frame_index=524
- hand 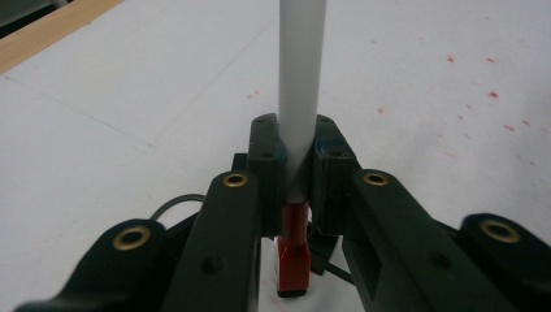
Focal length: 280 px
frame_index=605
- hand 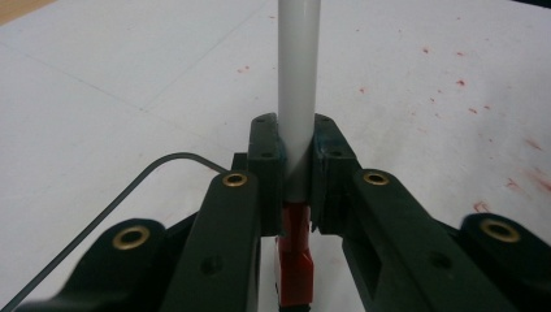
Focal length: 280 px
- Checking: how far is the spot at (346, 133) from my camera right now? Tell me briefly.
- The spot at (346, 133) sits about 6.5 in away.
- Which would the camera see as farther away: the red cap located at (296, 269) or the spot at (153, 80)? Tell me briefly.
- Probably the spot at (153, 80).
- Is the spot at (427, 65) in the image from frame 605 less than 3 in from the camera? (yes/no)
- no
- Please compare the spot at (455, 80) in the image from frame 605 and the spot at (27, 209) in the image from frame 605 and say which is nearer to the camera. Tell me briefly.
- The spot at (27, 209) in the image from frame 605.
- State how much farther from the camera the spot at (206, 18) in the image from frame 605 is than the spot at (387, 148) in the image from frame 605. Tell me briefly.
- That's about 3.0 in.
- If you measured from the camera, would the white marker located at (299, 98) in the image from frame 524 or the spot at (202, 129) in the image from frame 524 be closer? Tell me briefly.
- The closer one is the white marker located at (299, 98) in the image from frame 524.
